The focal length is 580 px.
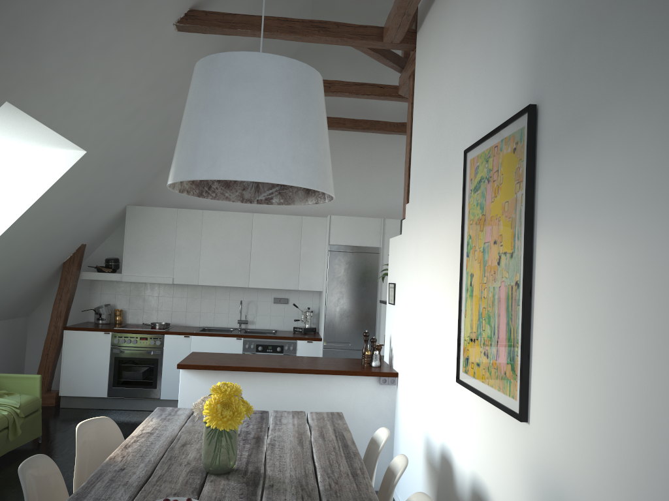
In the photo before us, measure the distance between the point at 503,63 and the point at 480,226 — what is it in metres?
0.73

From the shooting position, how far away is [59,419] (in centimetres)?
606

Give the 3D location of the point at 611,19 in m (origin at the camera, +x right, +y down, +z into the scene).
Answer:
(0.81, -0.68, 1.70)

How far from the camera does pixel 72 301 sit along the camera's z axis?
6.79 m

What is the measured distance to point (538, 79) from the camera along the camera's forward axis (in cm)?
219

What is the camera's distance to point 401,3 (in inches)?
153

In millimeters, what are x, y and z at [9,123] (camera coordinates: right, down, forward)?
(-2286, -894, 4076)

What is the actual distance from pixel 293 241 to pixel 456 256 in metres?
4.10

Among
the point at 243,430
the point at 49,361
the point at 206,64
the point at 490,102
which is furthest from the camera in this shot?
the point at 49,361

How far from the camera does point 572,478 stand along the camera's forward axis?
1777 mm

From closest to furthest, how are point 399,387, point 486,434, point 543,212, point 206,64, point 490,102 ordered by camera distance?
1. point 543,212
2. point 206,64
3. point 486,434
4. point 490,102
5. point 399,387

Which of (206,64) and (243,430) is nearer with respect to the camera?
(206,64)

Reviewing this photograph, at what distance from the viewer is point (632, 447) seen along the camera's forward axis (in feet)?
4.89

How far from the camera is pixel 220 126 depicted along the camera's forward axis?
215 centimetres

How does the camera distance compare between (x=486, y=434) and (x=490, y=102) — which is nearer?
(x=486, y=434)

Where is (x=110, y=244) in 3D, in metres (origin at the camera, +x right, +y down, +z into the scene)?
(-2.84, -0.08, 7.32)

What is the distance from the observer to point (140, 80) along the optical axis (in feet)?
15.4

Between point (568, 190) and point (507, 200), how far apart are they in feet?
1.49

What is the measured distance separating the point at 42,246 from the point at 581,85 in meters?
5.41

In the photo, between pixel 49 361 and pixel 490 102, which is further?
pixel 49 361

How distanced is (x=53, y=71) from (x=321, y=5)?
12.6 ft

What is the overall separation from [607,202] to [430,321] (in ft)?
6.63

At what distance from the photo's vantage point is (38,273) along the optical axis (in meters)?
6.29
